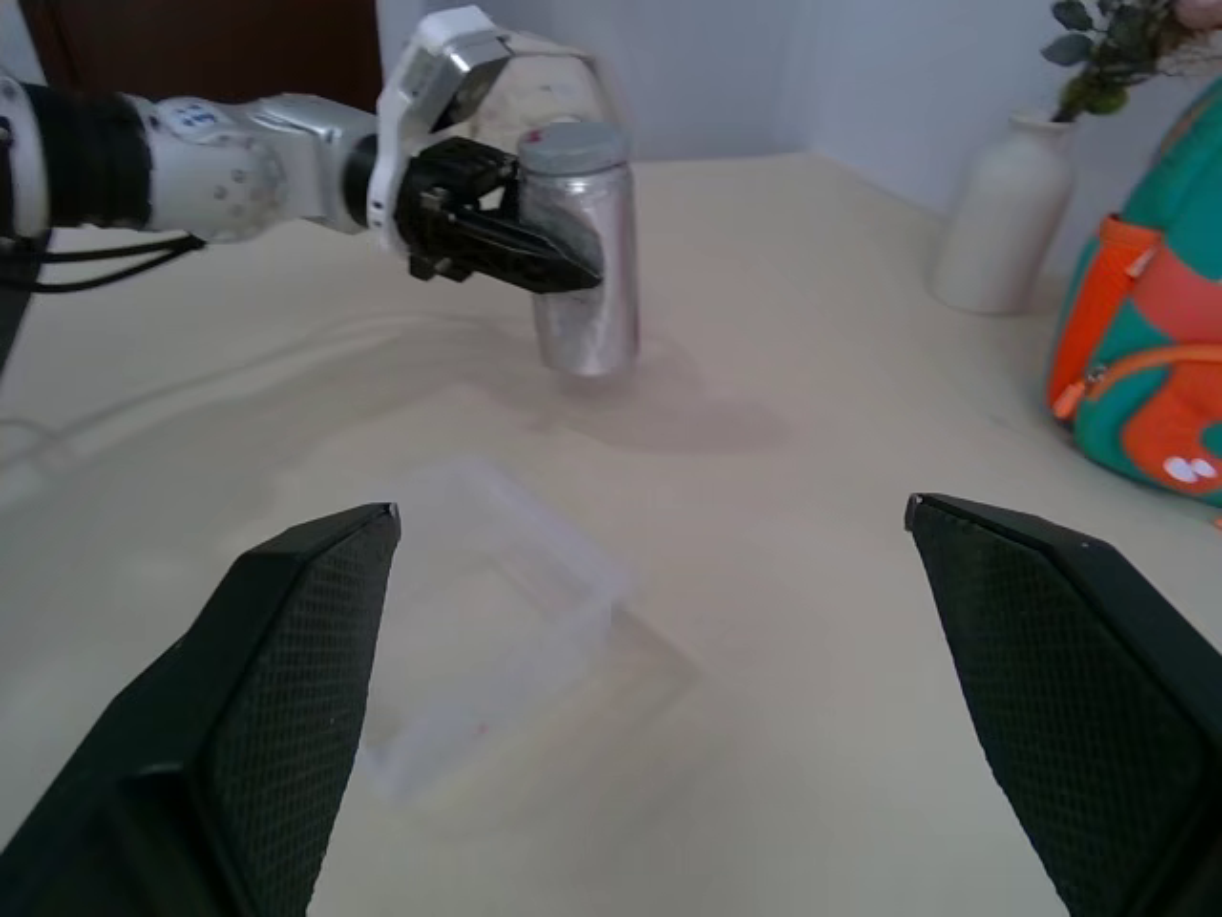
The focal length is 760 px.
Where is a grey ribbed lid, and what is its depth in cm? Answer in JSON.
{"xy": [569, 148], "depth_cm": 34.3}
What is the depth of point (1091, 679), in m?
0.067
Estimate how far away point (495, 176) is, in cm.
37.3
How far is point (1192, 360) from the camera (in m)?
0.402
